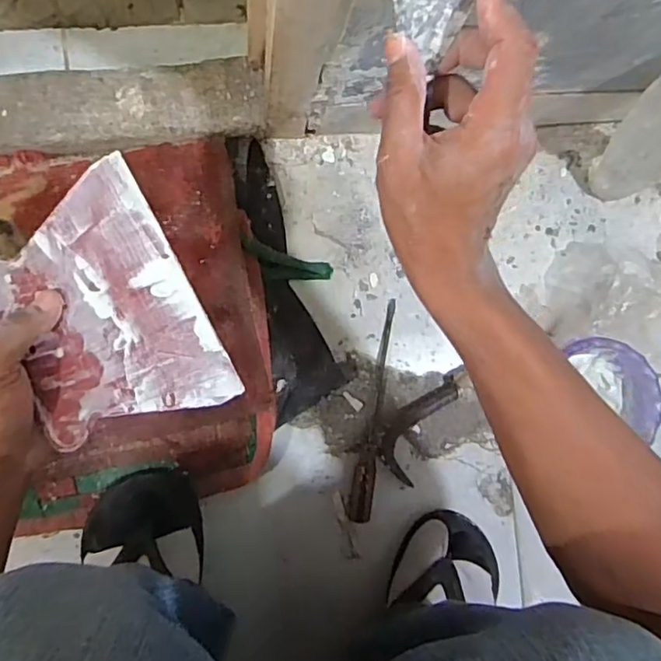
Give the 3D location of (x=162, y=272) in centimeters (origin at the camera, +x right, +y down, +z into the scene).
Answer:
(-10.6, -3.7, 37.7)

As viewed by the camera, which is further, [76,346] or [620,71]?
[620,71]

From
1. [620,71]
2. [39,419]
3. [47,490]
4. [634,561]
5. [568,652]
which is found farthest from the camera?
[47,490]

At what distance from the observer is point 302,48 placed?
1.349 ft

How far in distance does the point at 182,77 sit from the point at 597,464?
46.6cm

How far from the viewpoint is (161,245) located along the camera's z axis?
1.246ft

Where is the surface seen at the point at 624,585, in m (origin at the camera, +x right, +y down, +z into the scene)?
(0.159, 0.138, 0.322)

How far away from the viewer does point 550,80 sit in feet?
1.656

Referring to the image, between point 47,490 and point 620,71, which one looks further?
point 47,490

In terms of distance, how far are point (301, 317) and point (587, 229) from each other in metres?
0.326

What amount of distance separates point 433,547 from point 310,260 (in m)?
0.308

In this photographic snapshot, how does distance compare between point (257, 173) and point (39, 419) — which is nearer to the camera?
point (39, 419)

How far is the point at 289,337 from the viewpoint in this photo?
58.2cm

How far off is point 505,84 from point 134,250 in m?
0.239

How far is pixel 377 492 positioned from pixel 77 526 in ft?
0.953

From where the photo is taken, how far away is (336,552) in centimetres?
59.5

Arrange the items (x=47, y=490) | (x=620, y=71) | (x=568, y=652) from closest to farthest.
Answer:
(x=568, y=652), (x=620, y=71), (x=47, y=490)

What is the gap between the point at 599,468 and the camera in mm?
320

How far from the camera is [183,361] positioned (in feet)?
1.223

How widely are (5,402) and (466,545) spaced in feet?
1.451

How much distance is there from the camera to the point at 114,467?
55.8cm

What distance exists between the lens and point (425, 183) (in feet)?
0.992

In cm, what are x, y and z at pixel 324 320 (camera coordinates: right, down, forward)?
(-0.6, -1.0, 60.2)
